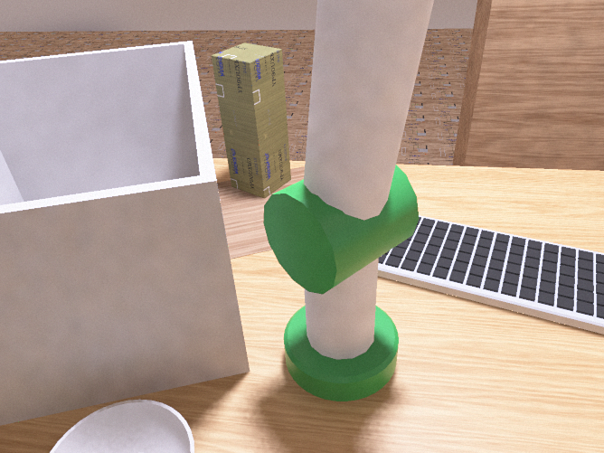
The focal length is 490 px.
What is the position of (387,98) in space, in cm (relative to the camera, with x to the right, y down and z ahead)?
(5.1, -7.6, 29.2)

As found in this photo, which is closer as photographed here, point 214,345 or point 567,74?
point 214,345

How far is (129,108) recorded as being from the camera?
2.298ft

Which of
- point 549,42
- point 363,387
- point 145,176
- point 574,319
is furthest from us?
point 549,42

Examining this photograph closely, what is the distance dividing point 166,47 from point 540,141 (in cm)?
111.4

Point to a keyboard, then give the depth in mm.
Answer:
[536, 278], 552 mm

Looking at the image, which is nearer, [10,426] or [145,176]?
[10,426]

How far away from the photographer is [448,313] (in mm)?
538

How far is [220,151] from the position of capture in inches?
107.33

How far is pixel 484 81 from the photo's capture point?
1.310 meters

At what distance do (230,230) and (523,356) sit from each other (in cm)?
40.2

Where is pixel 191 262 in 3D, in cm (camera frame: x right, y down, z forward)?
(-9.0, 2.9, 39.5)

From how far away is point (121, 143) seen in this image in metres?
0.726

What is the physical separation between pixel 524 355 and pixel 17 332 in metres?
0.466

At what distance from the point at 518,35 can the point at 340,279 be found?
3.731ft

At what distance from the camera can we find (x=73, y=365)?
0.429 m

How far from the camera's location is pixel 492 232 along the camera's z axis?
625 mm

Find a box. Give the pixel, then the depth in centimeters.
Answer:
(253, 117), 67.6 centimeters

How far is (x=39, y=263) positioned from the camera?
0.365 metres
